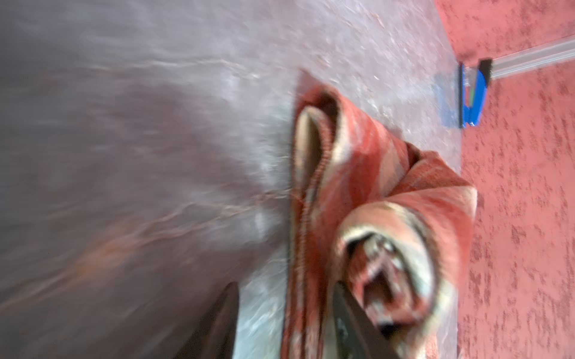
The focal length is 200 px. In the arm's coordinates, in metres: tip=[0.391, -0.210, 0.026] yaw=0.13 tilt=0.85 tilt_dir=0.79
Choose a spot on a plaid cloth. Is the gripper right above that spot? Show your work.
Plaid cloth: pixel (398, 214)
Spot straight below the gripper: (259, 279)
Gap right in the picture: about 0.035 m
Gap up in the picture: about 0.035 m
Picture right, in the arm's axes = (cos(yaw), sin(yaw)) = (cos(0.13), sin(0.13)) = (0.992, 0.130)
Picture up, in the arm's axes = (-sin(yaw), cos(yaw)) = (-0.130, 0.992)
Move = gap right * picture right + gap up * picture up = 0.035 * (0.992, 0.130) + 0.035 * (-0.130, 0.992) = (0.030, 0.039) m
New position = tip + move = (0.391, -0.210) + (0.030, 0.039) = (0.421, -0.171) m
Length of the move = sqrt(0.030^2 + 0.039^2) = 0.049 m
Lined up (within 0.02 m)? 0.049 >= 0.02, so no
